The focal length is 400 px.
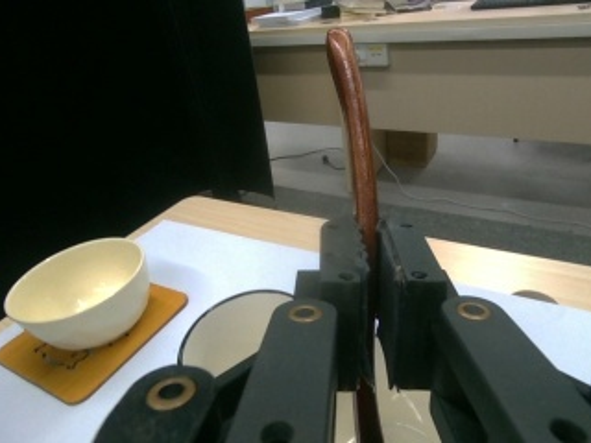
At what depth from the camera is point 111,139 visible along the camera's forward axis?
1319 millimetres

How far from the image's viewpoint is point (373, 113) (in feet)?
5.554

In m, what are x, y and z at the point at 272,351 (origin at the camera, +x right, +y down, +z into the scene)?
(-0.003, 0.020, 0.061)

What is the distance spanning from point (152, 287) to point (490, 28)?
1.334m

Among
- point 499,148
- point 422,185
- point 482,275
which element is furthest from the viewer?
point 499,148

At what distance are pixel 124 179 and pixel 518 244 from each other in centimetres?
141.5

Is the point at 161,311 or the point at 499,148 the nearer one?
the point at 161,311

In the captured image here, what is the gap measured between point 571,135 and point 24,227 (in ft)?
5.713

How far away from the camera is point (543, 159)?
193.5cm

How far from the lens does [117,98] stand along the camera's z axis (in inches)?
51.57

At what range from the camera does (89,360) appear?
1.276 feet

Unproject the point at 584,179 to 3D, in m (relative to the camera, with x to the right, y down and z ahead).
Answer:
(1.327, -0.191, 1.722)

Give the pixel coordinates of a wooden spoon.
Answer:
(351,119)

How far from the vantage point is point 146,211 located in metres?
1.518

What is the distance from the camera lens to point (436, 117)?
5.091ft

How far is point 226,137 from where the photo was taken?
5.318 ft

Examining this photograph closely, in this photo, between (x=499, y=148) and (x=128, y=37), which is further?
(x=499, y=148)

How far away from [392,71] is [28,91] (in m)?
1.183
